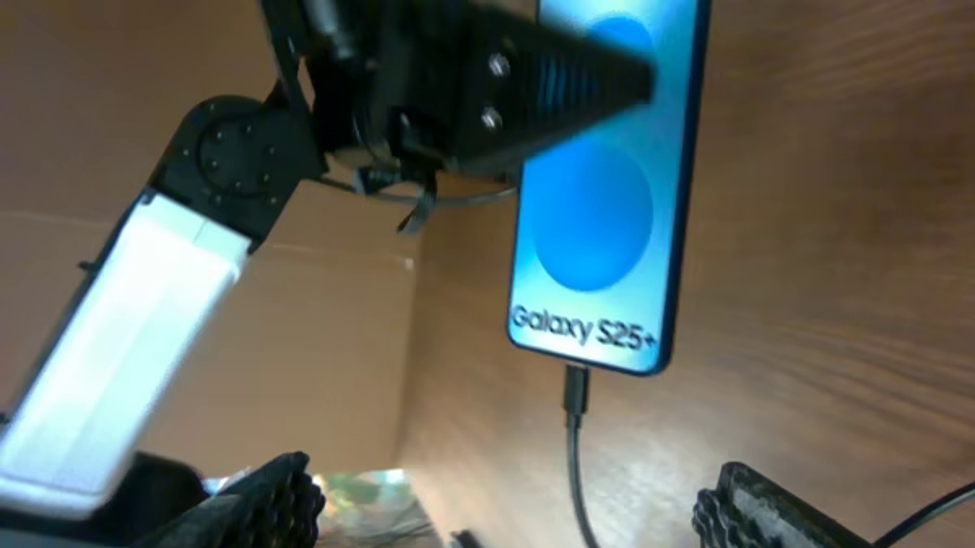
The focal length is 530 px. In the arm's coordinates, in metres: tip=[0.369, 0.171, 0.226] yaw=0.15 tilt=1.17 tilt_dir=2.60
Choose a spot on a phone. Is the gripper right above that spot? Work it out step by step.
Phone: pixel (605, 186)
Where the gripper would land: right of the picture
Gap right in the picture: about -0.060 m
Gap up in the picture: about 0.093 m
Picture right, in the arm's axes = (cos(yaw), sin(yaw)) = (cos(0.15), sin(0.15)) = (0.989, 0.149)
Picture up, in the arm's axes = (-sin(yaw), cos(yaw)) = (-0.149, 0.989)
Move = gap right * picture right + gap up * picture up = -0.060 * (0.989, 0.149) + 0.093 * (-0.149, 0.989) = (-0.073, 0.083) m
New position = tip + move = (0.369, 0.171) + (-0.073, 0.083) = (0.296, 0.254) m
Distance to move = sqrt((-0.073)^2 + 0.083^2) = 0.111 m
Lined up (within 0.02 m)? 0.111 >= 0.02, so no
